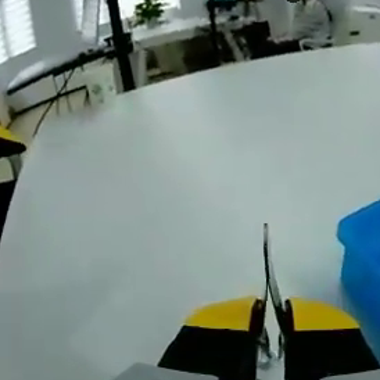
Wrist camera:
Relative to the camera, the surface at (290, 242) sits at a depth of 21.1cm.
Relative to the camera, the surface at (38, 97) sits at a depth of 342.0cm.
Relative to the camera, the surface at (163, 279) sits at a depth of 21.2cm.
